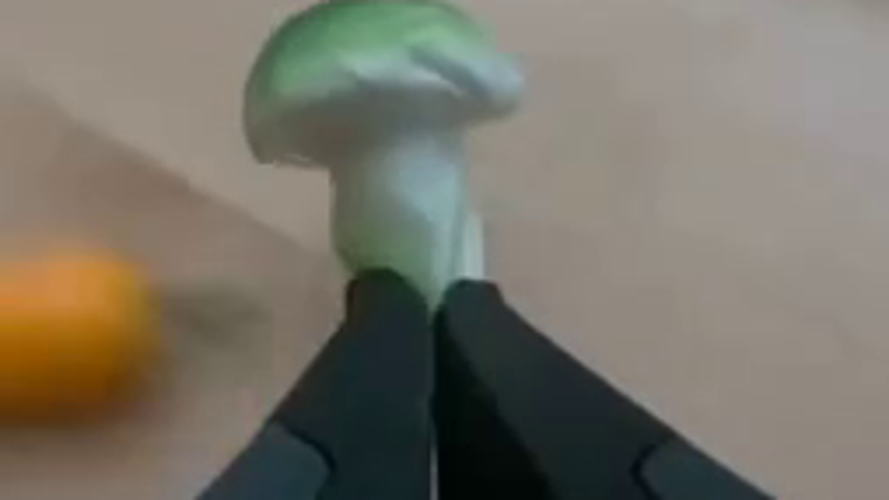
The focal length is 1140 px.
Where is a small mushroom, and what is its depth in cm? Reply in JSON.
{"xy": [379, 71], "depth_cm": 11.3}
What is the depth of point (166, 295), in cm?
14.2
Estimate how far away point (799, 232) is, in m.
0.147
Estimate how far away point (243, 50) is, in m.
0.173
